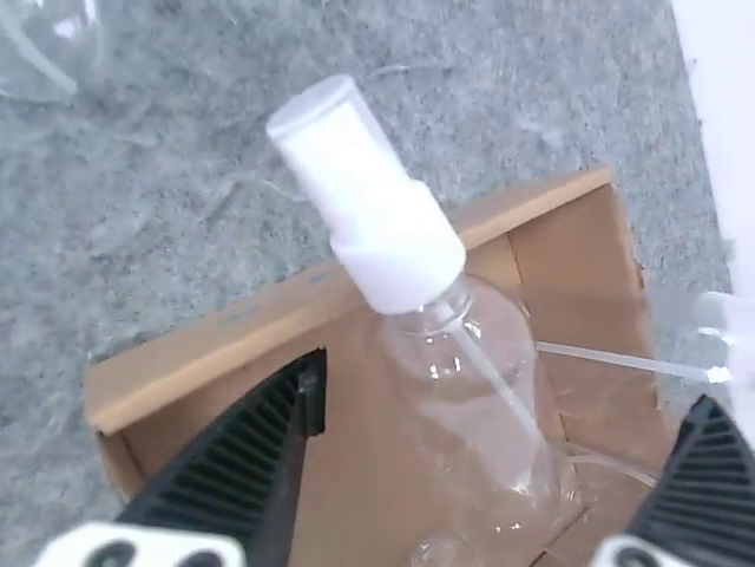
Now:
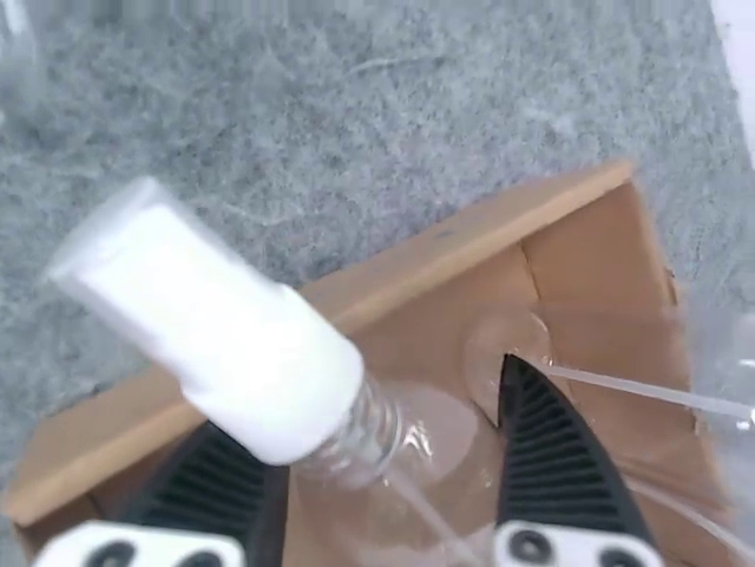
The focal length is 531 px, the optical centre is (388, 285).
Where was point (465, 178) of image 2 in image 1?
[466, 177]
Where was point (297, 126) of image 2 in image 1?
hidden
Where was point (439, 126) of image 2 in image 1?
[446, 129]
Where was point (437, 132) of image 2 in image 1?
[443, 134]
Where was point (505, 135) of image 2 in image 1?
[502, 142]
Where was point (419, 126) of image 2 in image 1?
[428, 127]
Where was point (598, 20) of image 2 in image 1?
[584, 49]
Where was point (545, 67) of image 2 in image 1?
[538, 84]
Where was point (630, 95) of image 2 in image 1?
[610, 116]
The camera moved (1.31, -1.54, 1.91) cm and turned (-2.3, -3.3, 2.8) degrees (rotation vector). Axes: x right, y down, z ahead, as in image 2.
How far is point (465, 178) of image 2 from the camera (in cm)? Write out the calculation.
Match in image 1: (466, 177)
Lens distortion: small
Corrected for the turn = (466, 177) rotated by (2.3, 3.3, -2.8) degrees = (492, 149)
Parallax in y = 149 - 178 = -29 px
Pixels from centre = 149 - 285 = -136 px
Depth = (focal length × move down - pixels from centre × move ahead) / parallax = (531 × (-1.54) - (-136) × 1.91) / (-29) = (-817.74 - (-259.76)) / (-29) = -557.98 / (-29) = 19.2 cm
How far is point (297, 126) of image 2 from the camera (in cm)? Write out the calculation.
Match in image 1: hidden, so can't triangulate
Depth ≈ 15.9 cm
